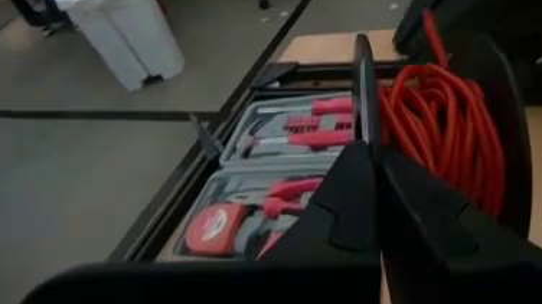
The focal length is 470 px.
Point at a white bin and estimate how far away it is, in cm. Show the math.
Pixel: (108, 2)
Edge pixels: (91, 42), (162, 11)
Apparent size = sqrt((162 - 91)^2 + (42 - 11)^2) = 77 px
Actual size: about 39.6 cm
Depth = focal length * actual size / apparent size = 470 * 39.6 / 77 = 241.7 cm
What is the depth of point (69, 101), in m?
2.761
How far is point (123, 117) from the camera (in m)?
2.434
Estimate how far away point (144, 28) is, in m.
2.448
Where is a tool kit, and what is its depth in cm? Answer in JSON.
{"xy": [250, 205], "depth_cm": 50.6}
